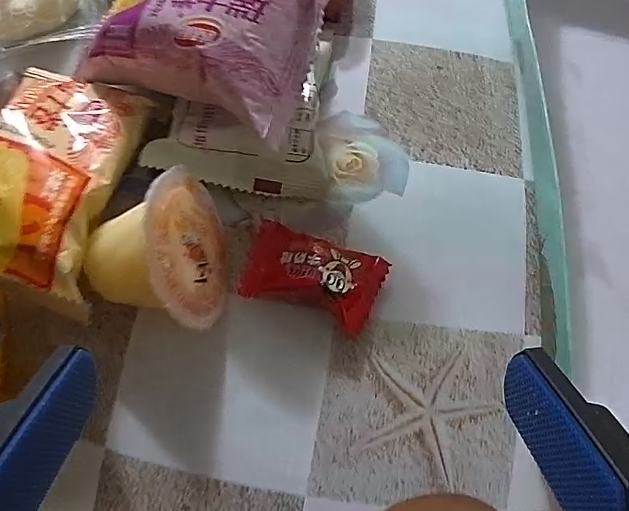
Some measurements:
From the camera's point of view, which is nearer: the spot at pixel 383,193 or the spot at pixel 106,191?
a: the spot at pixel 106,191
b: the spot at pixel 383,193
=> a: the spot at pixel 106,191
I want to know how far the tray at 537,121 is from the camera.
a: 0.330 m
b: 0.167 m
=> b: 0.167 m
Checking: how far is the spot at pixel 260,391 from my camera right now?
a: 0.468 m
b: 0.086 m
c: 0.151 m
d: 0.266 m
=> c: 0.151 m
Compared with the spot at pixel 333,6, is the spot at pixel 343,373 closer to the camera?
a: Yes
b: No
=> a: Yes
